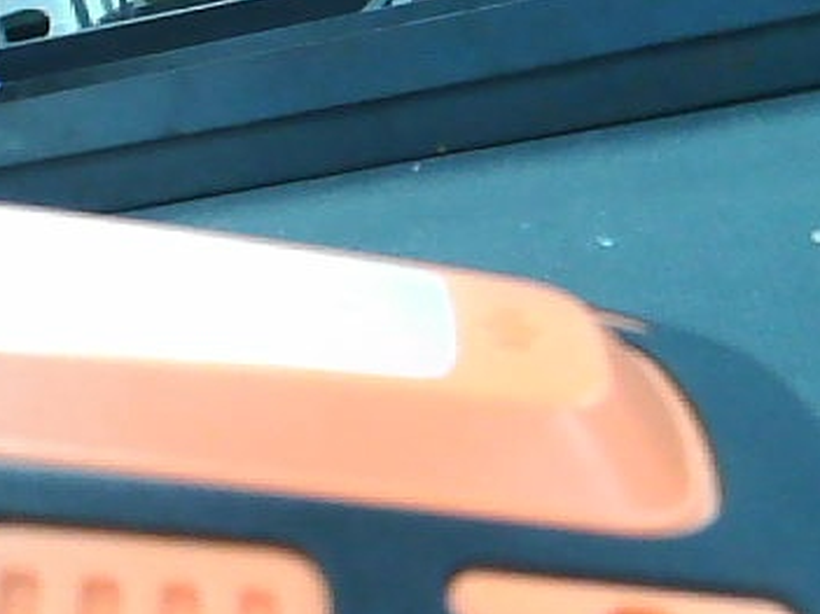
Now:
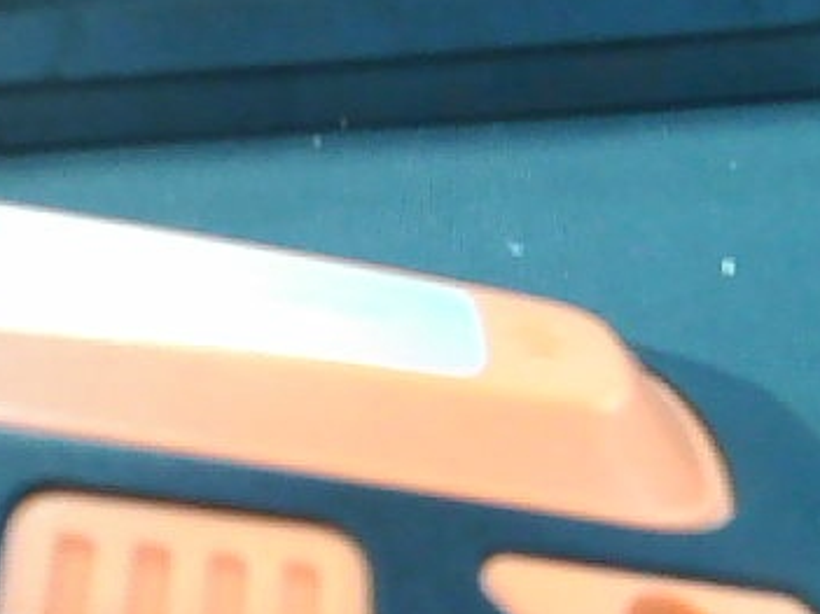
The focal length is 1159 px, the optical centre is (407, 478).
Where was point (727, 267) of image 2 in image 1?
[818, 237]
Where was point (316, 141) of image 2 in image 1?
[415, 167]
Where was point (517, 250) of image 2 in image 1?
[608, 245]
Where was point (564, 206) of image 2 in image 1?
[654, 199]
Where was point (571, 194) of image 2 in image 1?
[661, 187]
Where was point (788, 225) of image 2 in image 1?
out of view
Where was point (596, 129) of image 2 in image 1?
[688, 125]
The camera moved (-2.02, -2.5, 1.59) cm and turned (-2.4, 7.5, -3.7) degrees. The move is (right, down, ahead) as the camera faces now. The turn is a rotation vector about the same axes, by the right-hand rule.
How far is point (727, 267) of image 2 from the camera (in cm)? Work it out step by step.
Match in image 1: (818, 237)
Lens distortion: small
Corrected for the turn = (818, 237) rotated by (2.4, -7.5, 3.7) degrees = (672, 217)
Disparity in x = 672 - 727 = -55 px
Pixels from centre = 672 - 407 = 265 px
Depth = (focal length * move right - pixels from centre * move ahead) / disparity = (1159 * (-2.02) - 265 * 1.59) / (-55) = (-2341.18 - 421.35) / (-55) = -2762.53 / (-55) = 50.2 cm
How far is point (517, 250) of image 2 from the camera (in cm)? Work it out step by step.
Match in image 1: (608, 245)
Lens distortion: small
Corrected for the turn = (608, 245) rotated by (2.4, -7.5, 3.7) degrees = (472, 206)
Disparity in x = 472 - 517 = -45 px
Pixels from centre = 472 - 407 = 65 px
Depth = (focal length * move right - pixels from centre * move ahead) / disparity = (1159 * (-2.02) - 65 * 1.59) / (-45) = (-2341.18 - 103.35) / (-45) = -2444.53 / (-45) = 54.3 cm
